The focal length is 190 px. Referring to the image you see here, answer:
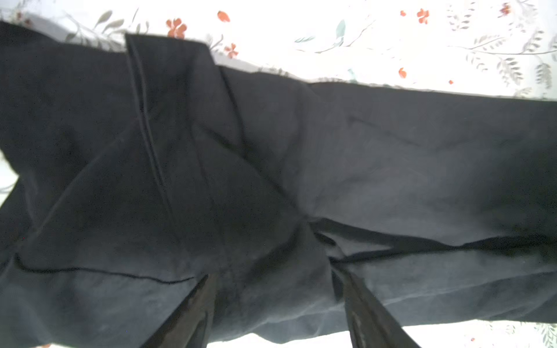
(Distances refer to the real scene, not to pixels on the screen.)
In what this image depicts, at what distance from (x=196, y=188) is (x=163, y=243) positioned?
1.54 inches

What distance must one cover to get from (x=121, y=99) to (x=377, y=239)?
22.1 centimetres

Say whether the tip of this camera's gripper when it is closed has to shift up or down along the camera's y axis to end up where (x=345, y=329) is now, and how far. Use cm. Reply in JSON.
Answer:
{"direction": "down", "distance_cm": 7.6}

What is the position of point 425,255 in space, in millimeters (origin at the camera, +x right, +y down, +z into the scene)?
(126, 65, 168)

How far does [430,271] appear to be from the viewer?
0.165 m

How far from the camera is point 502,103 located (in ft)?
0.698

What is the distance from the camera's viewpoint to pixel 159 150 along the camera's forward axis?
127 millimetres

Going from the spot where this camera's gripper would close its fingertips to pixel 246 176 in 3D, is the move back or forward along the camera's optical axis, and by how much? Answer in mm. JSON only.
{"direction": "forward", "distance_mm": 43}

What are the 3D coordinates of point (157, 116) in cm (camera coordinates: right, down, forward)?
(-8.0, -3.6, 12.9)

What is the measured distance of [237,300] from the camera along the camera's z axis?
0.403ft

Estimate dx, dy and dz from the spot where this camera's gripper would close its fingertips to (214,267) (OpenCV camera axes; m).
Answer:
(-0.041, 0.006, 0.032)

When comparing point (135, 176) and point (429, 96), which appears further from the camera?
point (429, 96)

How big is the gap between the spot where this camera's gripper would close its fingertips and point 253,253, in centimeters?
3.9

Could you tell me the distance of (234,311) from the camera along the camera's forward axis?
0.122 m

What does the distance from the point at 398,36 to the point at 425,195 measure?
147 mm

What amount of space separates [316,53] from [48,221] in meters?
0.219

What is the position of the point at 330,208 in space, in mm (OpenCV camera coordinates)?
(45, 28, 169)

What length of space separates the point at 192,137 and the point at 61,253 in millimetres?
96

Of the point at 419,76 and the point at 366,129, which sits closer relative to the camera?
the point at 366,129

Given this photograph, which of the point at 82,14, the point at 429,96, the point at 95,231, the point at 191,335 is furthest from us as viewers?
the point at 429,96

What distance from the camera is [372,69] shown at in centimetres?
18.8

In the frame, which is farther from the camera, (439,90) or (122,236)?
(439,90)

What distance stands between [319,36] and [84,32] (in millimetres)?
186

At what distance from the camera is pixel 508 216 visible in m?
0.189

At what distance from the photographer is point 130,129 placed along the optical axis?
0.423 ft

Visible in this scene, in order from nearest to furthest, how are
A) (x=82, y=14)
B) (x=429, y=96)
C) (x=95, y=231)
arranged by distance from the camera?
(x=95, y=231), (x=82, y=14), (x=429, y=96)

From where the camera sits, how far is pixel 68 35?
0.144 metres
